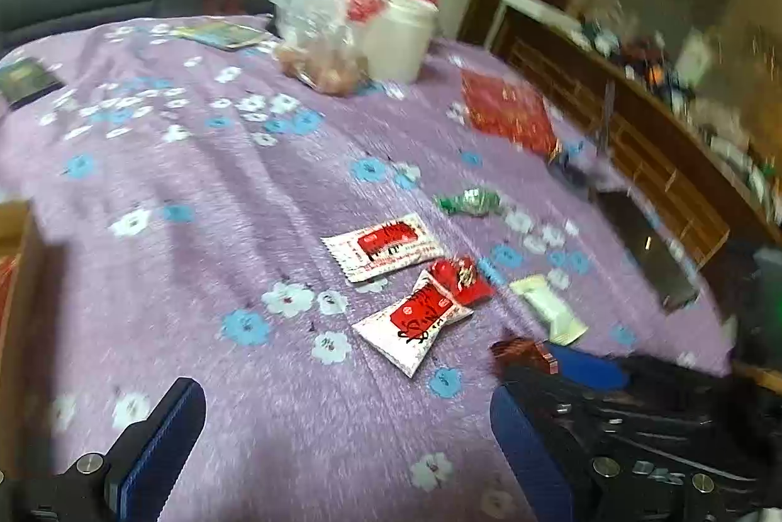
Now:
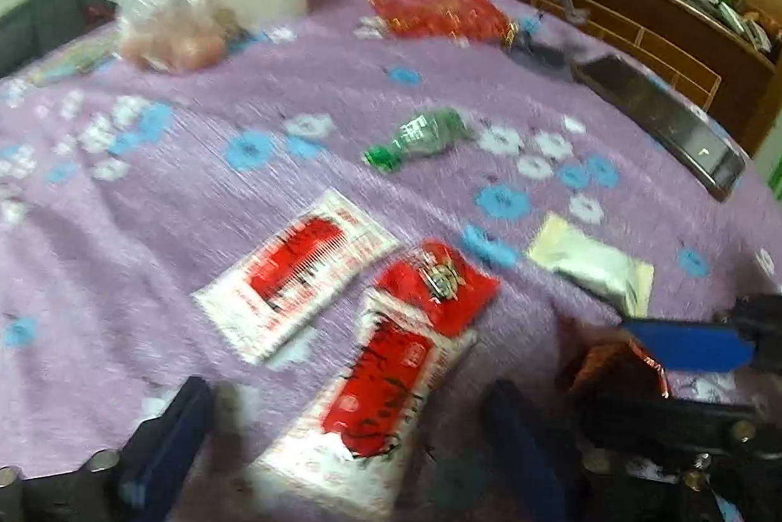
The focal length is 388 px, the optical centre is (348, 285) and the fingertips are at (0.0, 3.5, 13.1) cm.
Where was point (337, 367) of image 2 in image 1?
[397, 300]
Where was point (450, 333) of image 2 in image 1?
[461, 302]
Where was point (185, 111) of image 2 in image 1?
[328, 124]
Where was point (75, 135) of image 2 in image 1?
[231, 101]
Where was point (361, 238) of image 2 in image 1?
[425, 243]
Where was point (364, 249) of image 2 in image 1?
[426, 249]
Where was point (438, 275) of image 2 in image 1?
[464, 273]
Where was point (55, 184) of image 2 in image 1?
[215, 128]
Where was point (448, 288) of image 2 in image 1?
[466, 281]
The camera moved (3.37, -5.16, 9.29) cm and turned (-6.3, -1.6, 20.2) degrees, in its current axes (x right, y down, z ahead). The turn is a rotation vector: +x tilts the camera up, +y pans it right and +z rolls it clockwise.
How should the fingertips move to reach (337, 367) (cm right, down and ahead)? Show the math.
In image 1: (397, 300)
Lens distortion: small
Corrected for the turn = (397, 300) rotated by (6.3, 1.6, -20.2) degrees = (403, 238)
Shift in y = 238 − 367 = -129 px
Pixels from centre = 238 − 285 = -47 px
Depth = (focal length × move down − pixels from centre × move ahead) ÷ shift = (388 × (-5.16) − (-47) × 9.29) ÷ (-129) = (-2002.08 − (-436.63)) ÷ (-129) = -1565.45 ÷ (-129) = 12.1 cm
Right of the camera = (x − centre x) × depth ÷ focal length = (337 − 348) × 12.1 ÷ 388 = -0.3 cm
Down from the camera = (y − centre y) × depth ÷ focal length = (367 − 285) × 12.1 ÷ 388 = 2.6 cm
Offset = (right, down, depth) − fingertips = (-0.3, 2.6, 12.1) − (0.0, 3.5, 13.1) = (-0.3, -0.9, -1.0) cm
If I closed now, would that point be between the fingertips? maybe
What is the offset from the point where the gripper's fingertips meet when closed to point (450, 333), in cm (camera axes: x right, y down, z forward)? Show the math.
In image 1: (461, 302)
Lens distortion: small
Corrected for the turn = (461, 302) rotated by (6.3, 1.6, -20.2) degrees = (465, 217)
Shift in y = 217 − 333 = -116 px
Pixels from centre = 217 − 285 = -68 px
Depth = (focal length × move down − pixels from centre × move ahead) ÷ shift = (388 × (-5.16) − (-68) × 9.29) ÷ (-116) = (-2002.08 − (-631.72)) ÷ (-116) = -1370.36 ÷ (-116) = 11.8 cm
Right of the camera = (x − centre x) × depth ÷ focal length = (450 − 348) × 11.8 ÷ 388 = 3.1 cm
Down from the camera = (y − centre y) × depth ÷ focal length = (333 − 285) × 11.8 ÷ 388 = 1.5 cm
Offset = (right, down, depth) − fingertips = (3.1, 1.5, 11.8) − (0.0, 3.5, 13.1) = (3.1, -2.0, -1.3) cm
If I closed now, would that point be between the fingertips? no
